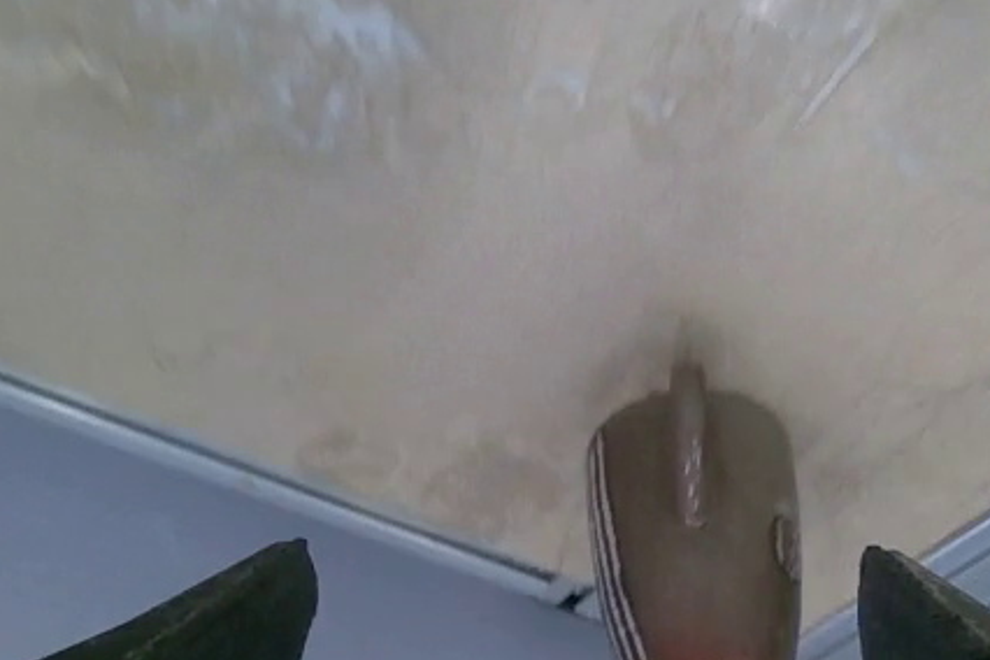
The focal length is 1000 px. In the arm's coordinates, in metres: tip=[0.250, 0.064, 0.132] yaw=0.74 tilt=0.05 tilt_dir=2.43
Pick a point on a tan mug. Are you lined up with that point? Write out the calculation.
Tan mug: at (689, 465)
Spot straight below the gripper: (608, 124)
Gap right in the picture ≈ 0.022 m
Gap up in the picture ≈ -0.080 m
Picture right, in the arm's axes = (cos(yaw), sin(yaw)) = (cos(0.74), sin(0.74)) = (0.738, 0.674)
Picture up, in the arm's axes = (-sin(yaw), cos(yaw)) = (-0.674, 0.738)
Move = gap right × picture right + gap up × picture up = 0.022 × (0.738, 0.674) + (-0.080) × (-0.674, 0.738) = (0.070, -0.044) m
Goal = tip + move = (0.250, 0.064) + (0.070, -0.044) = (0.320, 0.020) m
Distance to move = √(0.070² + (-0.044)²) = 0.083 m
Lined up (within 0.02 m)? 0.083 ≥ 0.02, so no
